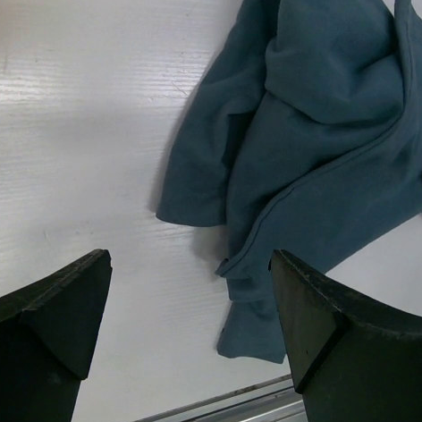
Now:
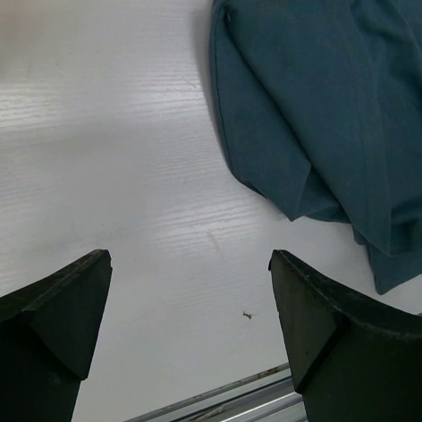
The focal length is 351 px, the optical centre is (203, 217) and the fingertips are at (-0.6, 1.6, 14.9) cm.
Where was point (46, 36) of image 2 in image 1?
[25, 30]
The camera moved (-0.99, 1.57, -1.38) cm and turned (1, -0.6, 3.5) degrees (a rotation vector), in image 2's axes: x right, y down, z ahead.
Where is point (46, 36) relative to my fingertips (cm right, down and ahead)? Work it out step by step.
Match in image 1: (25, 30)
Lens distortion: small
Corrected for the turn = (25, 30) rotated by (-1, 0.6, -3.5) degrees = (20, 50)
Shift in x = 20 − 46 = -26 px
Pixels from centre = 20 − 203 = -183 px
Depth = (focal length × move right − pixels from centre × move ahead) ÷ shift = (351 × (-0.99) − (-183) × (-1.38)) ÷ (-26) = (-347.49 − 252.54) ÷ (-26) = -600.03 ÷ (-26) = 23.1 cm
Right of the camera ≈ -10.5 cm
Down from the camera ≈ -12.1 cm
Offset = (right, down, depth) − fingertips = (-10.5, -12.1, 23.1) − (-0.6, 1.6, 14.9) = (-9.9, -13.7, 8.2) cm
Between the fingers? no
